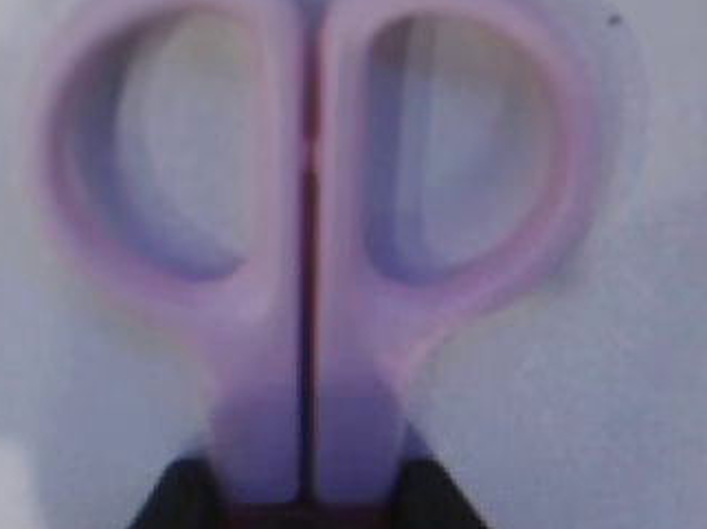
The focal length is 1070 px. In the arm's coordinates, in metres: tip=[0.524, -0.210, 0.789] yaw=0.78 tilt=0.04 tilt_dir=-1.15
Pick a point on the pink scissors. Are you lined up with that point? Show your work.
Pink scissors: at (310, 341)
Where the gripper would land: (296, 495)
Offset right in the picture ≈ 0.001 m
Offset up in the picture ≈ 0.024 m
Picture right, in the arm's axes = (cos(yaw), sin(yaw)) = (cos(0.78), sin(0.78)) = (0.711, 0.703)
Picture up, in the arm's axes = (-sin(yaw), cos(yaw)) = (-0.703, 0.711)
Move = offset right × picture right + offset up × picture up = 0.001 × (0.711, 0.703) + 0.024 × (-0.703, 0.711) = (-0.016, 0.018) m
Target = tip + move = (0.524, -0.210) + (-0.016, 0.018) = (0.508, -0.192) m
Length of the move = √((-0.016)² + 0.018²) = 0.024 m
Lined up (within 0.02 m)? 0.024 ≥ 0.02, so no
